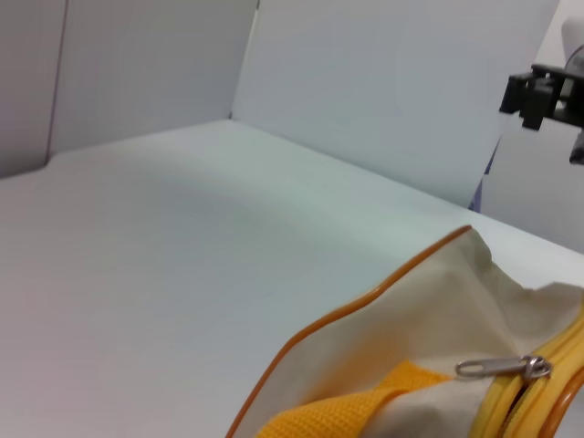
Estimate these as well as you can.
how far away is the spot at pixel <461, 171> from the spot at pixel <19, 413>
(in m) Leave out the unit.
0.678
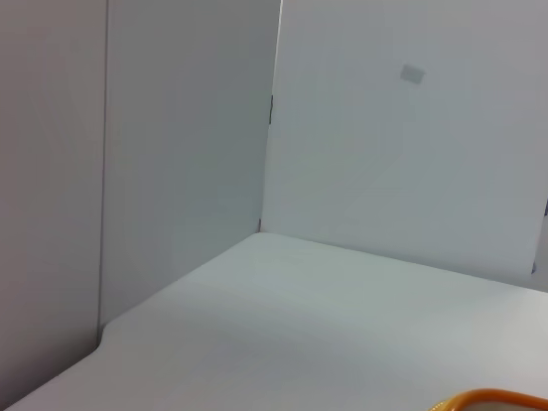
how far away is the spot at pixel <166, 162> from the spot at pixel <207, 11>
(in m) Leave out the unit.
0.177
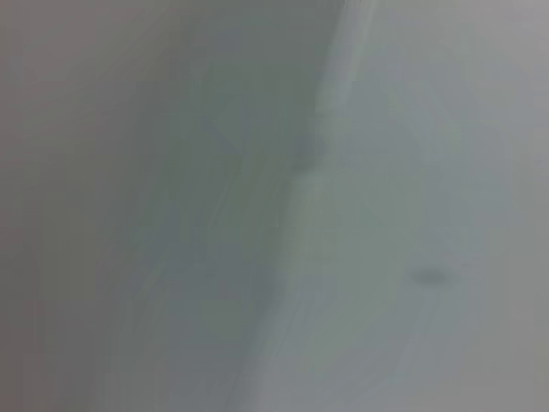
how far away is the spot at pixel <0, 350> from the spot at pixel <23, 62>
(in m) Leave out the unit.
0.212
